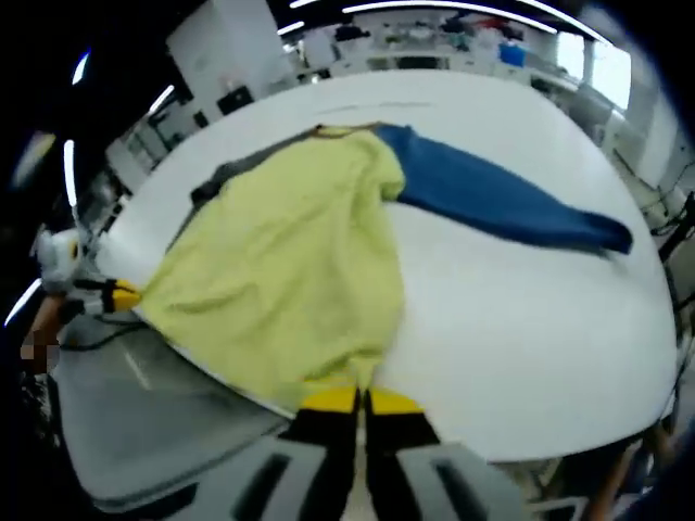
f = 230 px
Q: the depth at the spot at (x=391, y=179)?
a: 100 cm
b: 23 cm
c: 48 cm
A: b
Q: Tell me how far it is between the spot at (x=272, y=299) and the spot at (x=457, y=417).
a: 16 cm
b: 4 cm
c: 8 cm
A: a
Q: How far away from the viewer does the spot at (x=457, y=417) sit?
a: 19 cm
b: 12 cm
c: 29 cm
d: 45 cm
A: b
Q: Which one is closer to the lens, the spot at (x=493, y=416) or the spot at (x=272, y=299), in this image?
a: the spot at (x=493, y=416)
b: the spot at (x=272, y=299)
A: a
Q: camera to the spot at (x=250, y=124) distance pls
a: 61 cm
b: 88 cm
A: a
